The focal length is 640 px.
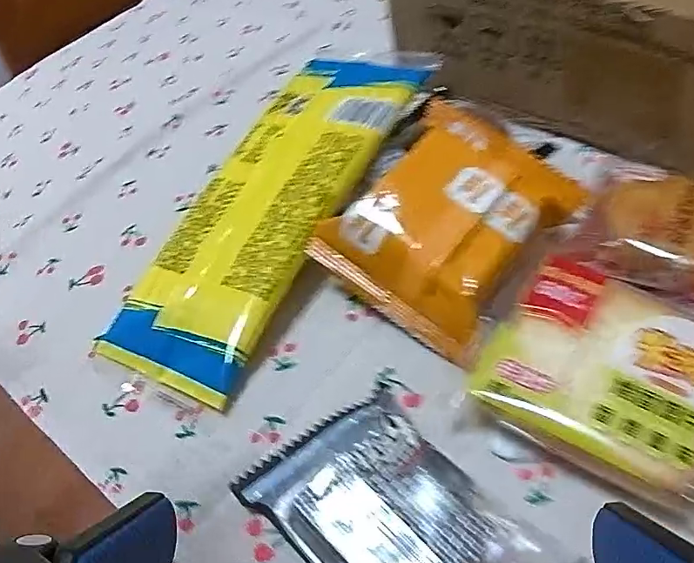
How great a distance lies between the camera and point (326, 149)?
25.8 centimetres

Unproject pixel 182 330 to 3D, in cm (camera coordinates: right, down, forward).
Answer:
(-5.9, 1.7, 22.7)

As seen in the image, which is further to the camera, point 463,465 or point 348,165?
point 348,165

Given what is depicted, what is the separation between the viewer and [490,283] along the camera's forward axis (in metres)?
0.206

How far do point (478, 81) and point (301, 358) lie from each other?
169mm

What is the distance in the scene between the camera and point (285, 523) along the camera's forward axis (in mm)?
175

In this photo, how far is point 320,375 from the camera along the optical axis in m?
0.219

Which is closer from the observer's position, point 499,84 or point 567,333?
point 567,333

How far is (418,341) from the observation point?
22.3 cm

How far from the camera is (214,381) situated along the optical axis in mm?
213

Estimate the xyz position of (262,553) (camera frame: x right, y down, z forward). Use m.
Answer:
(-0.026, 0.079, 0.177)

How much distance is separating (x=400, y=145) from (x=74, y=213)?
0.167m

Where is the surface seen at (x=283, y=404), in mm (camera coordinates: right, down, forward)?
(-21, 41, 213)

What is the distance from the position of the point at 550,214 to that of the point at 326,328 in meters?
0.089

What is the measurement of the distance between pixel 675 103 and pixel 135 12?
434mm

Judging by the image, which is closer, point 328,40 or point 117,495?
point 117,495

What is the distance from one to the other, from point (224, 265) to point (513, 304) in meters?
0.104

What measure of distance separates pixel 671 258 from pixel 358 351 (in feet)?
0.374

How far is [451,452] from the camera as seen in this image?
0.192m

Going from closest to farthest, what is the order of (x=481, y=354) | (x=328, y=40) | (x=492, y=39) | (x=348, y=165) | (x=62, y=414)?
1. (x=481, y=354)
2. (x=62, y=414)
3. (x=348, y=165)
4. (x=492, y=39)
5. (x=328, y=40)

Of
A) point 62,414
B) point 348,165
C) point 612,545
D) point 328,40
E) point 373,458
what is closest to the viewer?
point 612,545

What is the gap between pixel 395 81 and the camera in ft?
0.907

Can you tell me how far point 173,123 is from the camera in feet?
1.148
